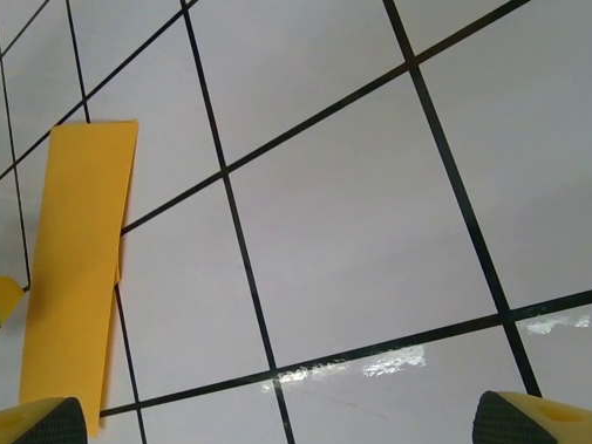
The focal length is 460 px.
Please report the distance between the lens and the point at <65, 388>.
0.29 m, roughly.
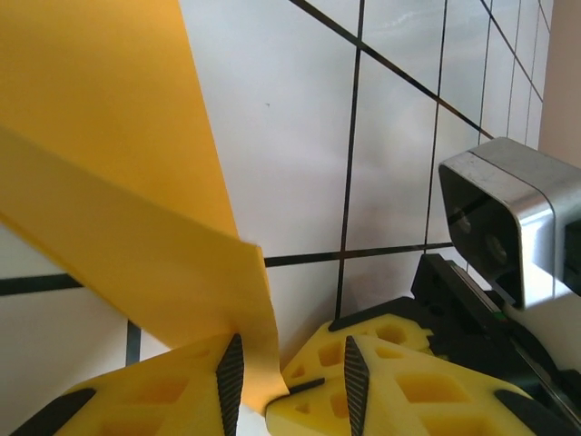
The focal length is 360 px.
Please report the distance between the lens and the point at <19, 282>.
0.08 m, roughly.
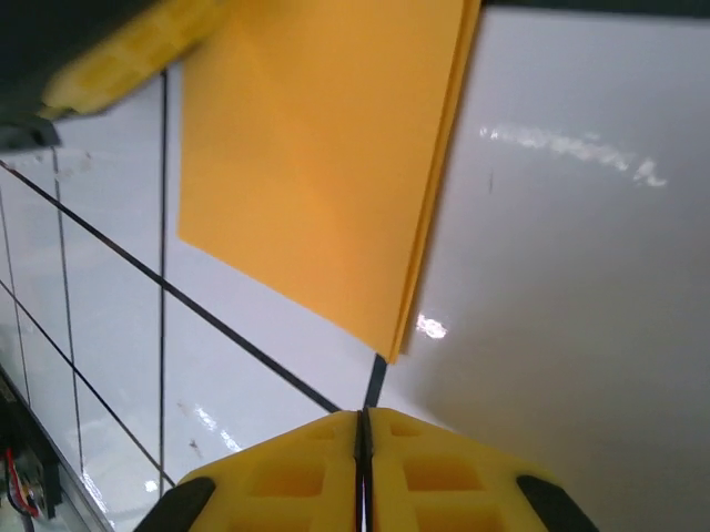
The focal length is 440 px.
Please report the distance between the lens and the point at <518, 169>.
0.08 m, roughly.
